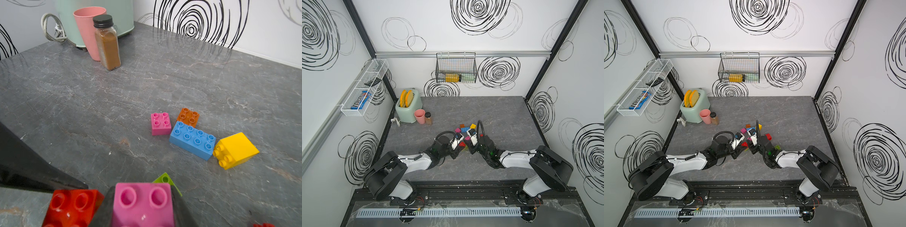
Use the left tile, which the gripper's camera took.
Side offset from my fingertips to the orange brick at (188, 116)? A rough figure will do. Answer: 8 cm to the right.
Is the long blue brick at (193, 139) sitting left or right of the fingertips? Answer: Right.
How much reach is still needed along the approach axis to get level with the long blue brick at (193, 139)? A rough figure will do. Answer: About 10 cm.
Tell the distance of the fingers tips to the pink square brick at (143, 208). A rough figure will do. Answer: About 3 cm.
Forward distance along the gripper's axis, fingertips to the orange brick at (188, 116)? A rough figure will do. Answer: About 14 cm.
